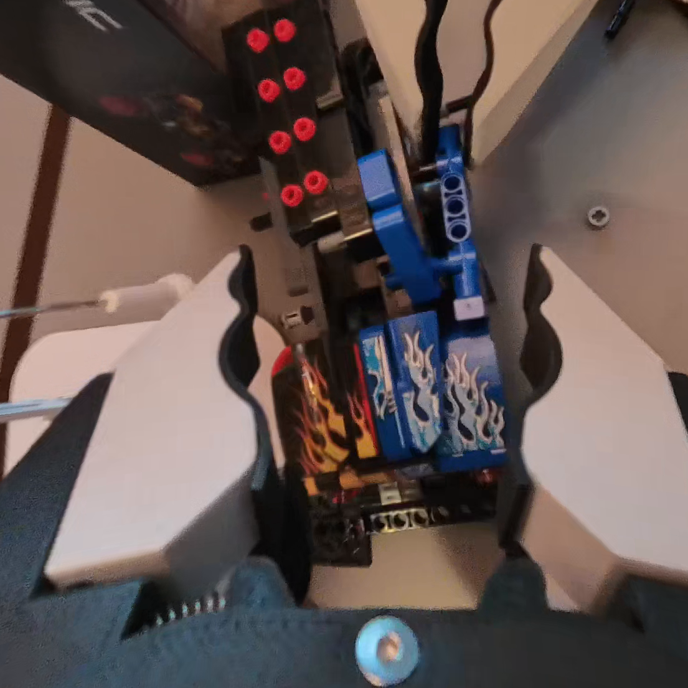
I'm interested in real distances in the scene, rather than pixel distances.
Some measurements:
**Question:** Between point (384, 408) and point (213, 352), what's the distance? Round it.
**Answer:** 0.07 m

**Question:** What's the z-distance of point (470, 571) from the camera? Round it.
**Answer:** 0.19 m

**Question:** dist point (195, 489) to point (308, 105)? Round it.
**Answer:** 0.12 m

